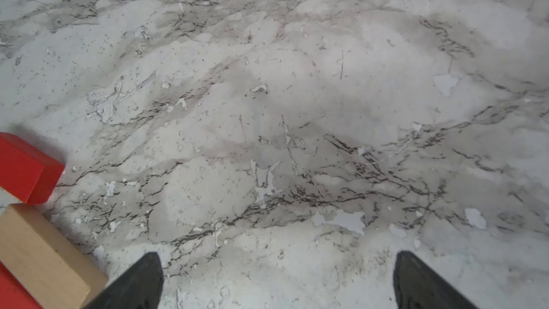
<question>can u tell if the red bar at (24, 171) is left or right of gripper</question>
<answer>Going by the photo, left.</answer>
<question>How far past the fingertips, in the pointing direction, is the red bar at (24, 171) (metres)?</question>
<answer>About 0.082 metres.</answer>
